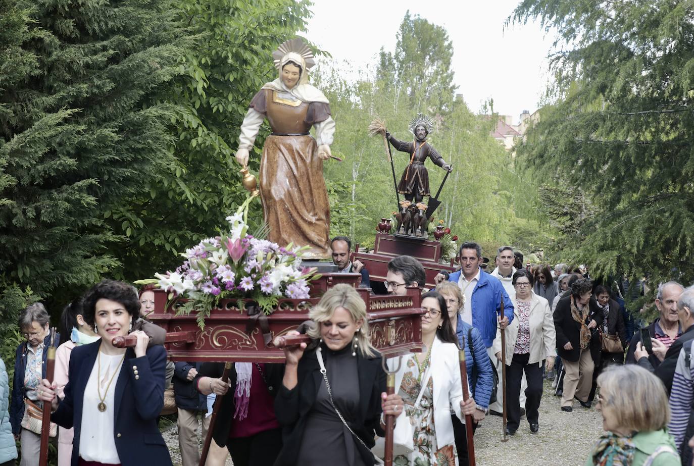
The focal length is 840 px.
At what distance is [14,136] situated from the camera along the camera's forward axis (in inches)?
320

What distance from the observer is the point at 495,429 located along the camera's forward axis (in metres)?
11.0

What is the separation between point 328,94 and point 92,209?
84.8ft

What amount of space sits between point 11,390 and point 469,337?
425 cm

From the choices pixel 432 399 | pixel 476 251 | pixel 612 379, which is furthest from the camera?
pixel 476 251

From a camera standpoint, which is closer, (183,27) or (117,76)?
(117,76)

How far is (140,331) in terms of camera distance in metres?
4.54

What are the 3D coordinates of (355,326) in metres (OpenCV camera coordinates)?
(0.04, 0.50, 4.47)

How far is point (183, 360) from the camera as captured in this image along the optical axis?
492 centimetres

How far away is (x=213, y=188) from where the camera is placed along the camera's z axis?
13.9 meters

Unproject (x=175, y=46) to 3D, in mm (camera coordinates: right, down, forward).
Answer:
(-2187, -2370, 10695)

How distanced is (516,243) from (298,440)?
139 ft

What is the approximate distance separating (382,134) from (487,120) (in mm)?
29725

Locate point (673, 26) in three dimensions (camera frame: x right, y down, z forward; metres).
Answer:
(4.06, -2.57, 10.46)

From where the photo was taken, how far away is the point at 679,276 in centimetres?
1128

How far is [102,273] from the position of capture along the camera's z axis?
37.7ft

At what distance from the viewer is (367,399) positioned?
175 inches

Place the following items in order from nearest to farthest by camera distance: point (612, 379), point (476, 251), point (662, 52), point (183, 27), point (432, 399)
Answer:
point (612, 379), point (432, 399), point (476, 251), point (662, 52), point (183, 27)

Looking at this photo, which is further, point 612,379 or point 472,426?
point 472,426

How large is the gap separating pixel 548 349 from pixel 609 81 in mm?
3786

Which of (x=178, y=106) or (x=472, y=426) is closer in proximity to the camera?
(x=472, y=426)

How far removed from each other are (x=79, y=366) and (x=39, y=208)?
430 cm

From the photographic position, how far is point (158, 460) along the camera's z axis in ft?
15.0
